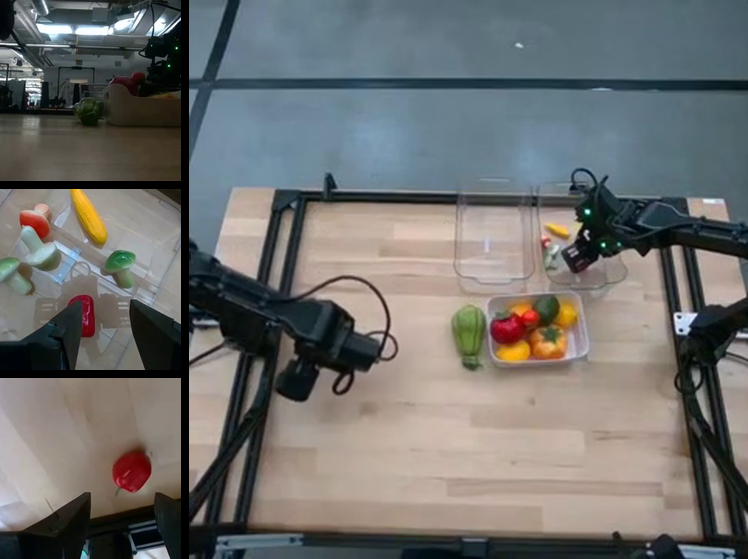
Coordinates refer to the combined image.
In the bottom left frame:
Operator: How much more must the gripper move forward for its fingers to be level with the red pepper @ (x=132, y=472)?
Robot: 33 mm.
